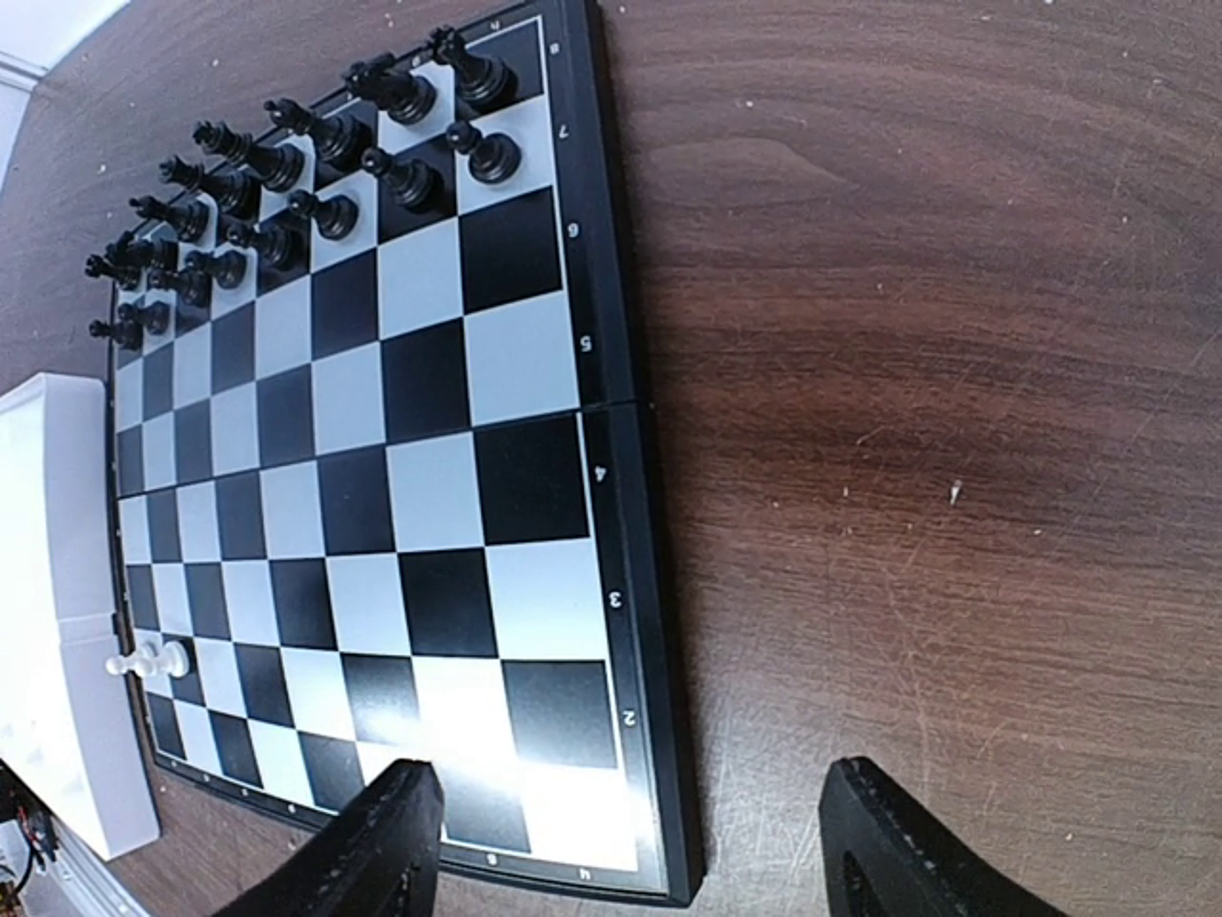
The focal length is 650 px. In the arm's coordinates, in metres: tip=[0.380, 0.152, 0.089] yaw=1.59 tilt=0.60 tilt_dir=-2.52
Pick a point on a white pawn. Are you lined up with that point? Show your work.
White pawn: at (149, 663)
Spot straight below the gripper: (736, 676)
Gap right in the image ~ -0.261 m
Gap up in the image ~ -0.028 m
Image right, in the arm's axes = (cos(yaw), sin(yaw)) = (cos(1.59), sin(1.59)) = (-0.019, 1.000)
Image up, in the arm's axes = (-sin(yaw), cos(yaw)) = (-1.000, -0.019)
Move = gap right * image right + gap up * image up = -0.261 * (-0.019, 1.000) + (-0.028) * (-1.000, -0.019) = (0.033, -0.260) m
Goal = tip + move = (0.380, 0.152) + (0.033, -0.260) = (0.413, -0.108) m
Length of the move = sqrt(0.033**2 + (-0.260)**2) = 0.262 m
Lined up (within 0.02 m)? 0.262 >= 0.02, so no
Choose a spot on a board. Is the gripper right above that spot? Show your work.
Board: at (388, 507)
Spot straight below the gripper: (736, 676)
Gap right in the image ~ -0.099 m
Gap up in the image ~ 0.047 m
Image right, in the arm's axes = (cos(yaw), sin(yaw)) = (cos(1.59), sin(1.59)) = (-0.019, 1.000)
Image up, in the arm's axes = (-sin(yaw), cos(yaw)) = (-1.000, -0.019)
Move = gap right * image right + gap up * image up = -0.099 * (-0.019, 1.000) + 0.047 * (-1.000, -0.019) = (-0.045, -0.100) m
Goal = tip + move = (0.380, 0.152) + (-0.045, -0.100) = (0.335, 0.052) m
Length of the move = sqrt((-0.045)**2 + (-0.100)**2) = 0.110 m
Lined up (within 0.02 m)? 0.110 >= 0.02, so no
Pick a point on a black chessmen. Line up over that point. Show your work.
Black chessmen: at (277, 167)
Spot straight below the gripper: (736, 676)
Gap right in the image ~ -0.151 m
Gap up in the image ~ 0.170 m
Image right, in the arm's axes = (cos(yaw), sin(yaw)) = (cos(1.59), sin(1.59)) = (-0.019, 1.000)
Image up, in the arm's axes = (-sin(yaw), cos(yaw)) = (-1.000, -0.019)
Move = gap right * image right + gap up * image up = -0.151 * (-0.019, 1.000) + 0.170 * (-1.000, -0.019) = (-0.167, -0.154) m
Goal = tip + move = (0.380, 0.152) + (-0.167, -0.154) = (0.213, -0.002) m
Length of the move = sqrt((-0.167)**2 + (-0.154)**2) = 0.227 m
Lined up to begin with (within 0.02 m)? 0.227 >= 0.02, so no
